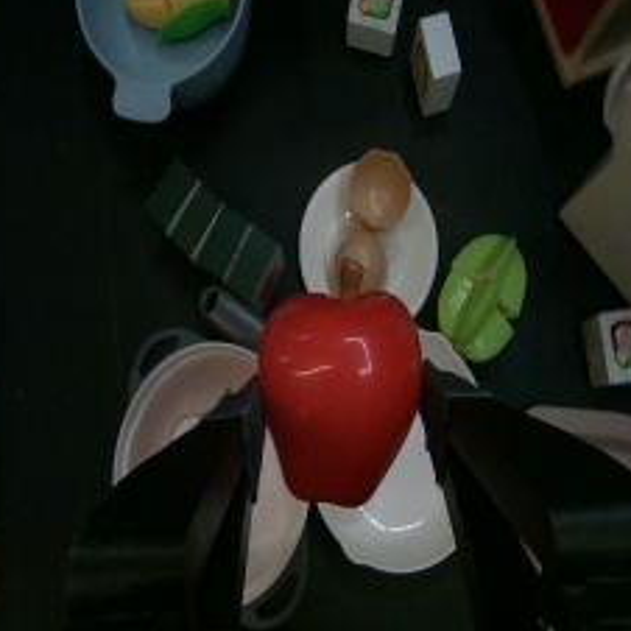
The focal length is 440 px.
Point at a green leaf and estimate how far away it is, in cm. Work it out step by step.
Location: (484, 280)
Endpoints: (446, 284), (520, 309)
Apparent size = sqrt((520 - 446)^2 + (309 - 284)^2) = 78 px
Physical size ≈ 5.4 cm
Distance from the camera = focal length * physical size / apparent size = 440 * 5.4 / 78 = 30.5 cm
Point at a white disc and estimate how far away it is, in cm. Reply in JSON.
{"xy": [383, 534], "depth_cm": 28.4}
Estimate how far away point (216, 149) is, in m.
0.334
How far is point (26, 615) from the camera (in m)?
0.265
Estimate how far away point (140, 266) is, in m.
0.311
